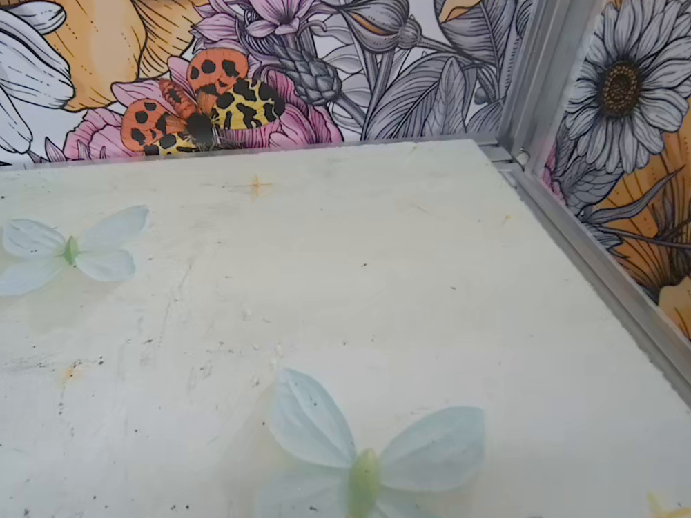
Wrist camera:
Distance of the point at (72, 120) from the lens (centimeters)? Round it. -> 40 centimeters
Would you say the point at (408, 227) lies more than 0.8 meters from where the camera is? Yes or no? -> no
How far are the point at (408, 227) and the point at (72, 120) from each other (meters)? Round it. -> 0.31 meters
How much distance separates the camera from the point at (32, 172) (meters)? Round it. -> 0.37 meters
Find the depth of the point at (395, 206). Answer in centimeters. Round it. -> 36 centimeters
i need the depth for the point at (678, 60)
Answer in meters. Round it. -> 0.35 meters
